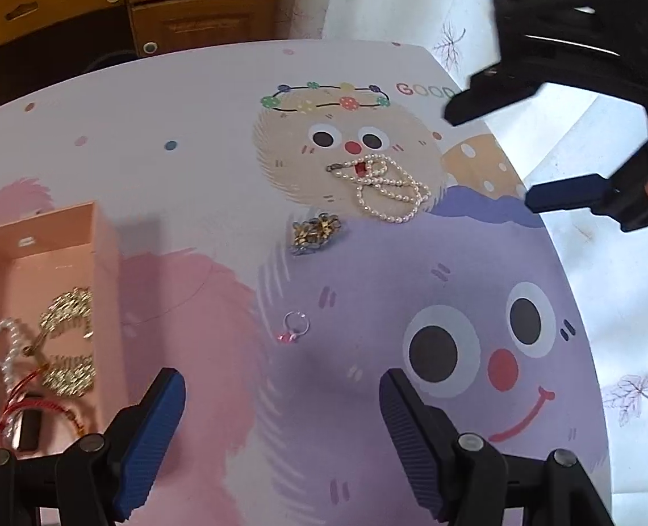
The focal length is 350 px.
Check which of the point at (273, 357) and the point at (140, 462) is farther from the camera. -> point at (273, 357)
closer one? the point at (248, 275) / the peach-pink rectangular plastic tray
Not visible? Then just say "absent". -> peach-pink rectangular plastic tray
